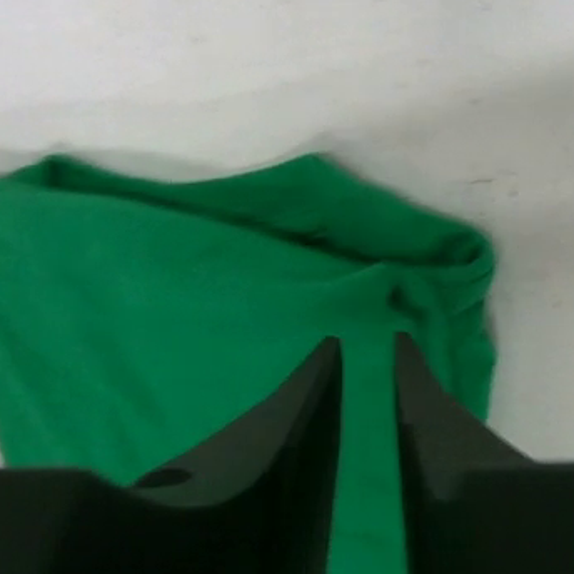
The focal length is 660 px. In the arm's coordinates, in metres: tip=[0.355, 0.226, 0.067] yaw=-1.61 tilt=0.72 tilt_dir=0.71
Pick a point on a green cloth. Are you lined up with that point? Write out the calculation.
Green cloth: at (130, 309)
Spot straight below the gripper: (440, 290)
Gap right in the picture ≈ -0.121 m
Gap up in the picture ≈ -0.029 m
Picture right, in the arm's axes = (cos(yaw), sin(yaw)) = (cos(-1.61), sin(-1.61)) = (-0.039, -0.999)
Picture up, in the arm's axes = (-sin(yaw), cos(yaw)) = (0.999, -0.039)
Move = gap right × picture right + gap up × picture up = -0.121 × (-0.039, -0.999) + (-0.029) × (0.999, -0.039) = (-0.024, 0.122) m
New position = tip + move = (0.355, 0.226) + (-0.024, 0.122) = (0.331, 0.348) m
Distance to move = √((-0.024)² + 0.122²) = 0.124 m
Lined up (within 0.02 m)? 0.124 ≥ 0.02, so no
